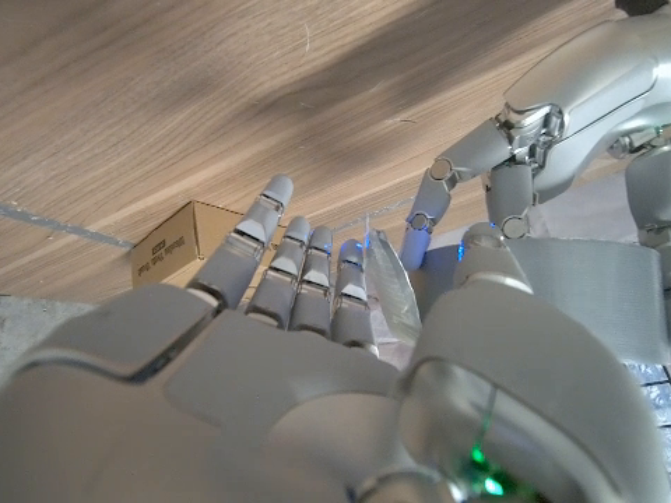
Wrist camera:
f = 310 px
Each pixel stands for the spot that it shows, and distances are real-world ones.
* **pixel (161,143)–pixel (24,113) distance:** 0.083 metres
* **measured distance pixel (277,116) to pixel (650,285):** 0.268 metres
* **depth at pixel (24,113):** 0.212 metres
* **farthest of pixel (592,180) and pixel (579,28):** pixel (592,180)
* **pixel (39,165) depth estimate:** 0.252 metres
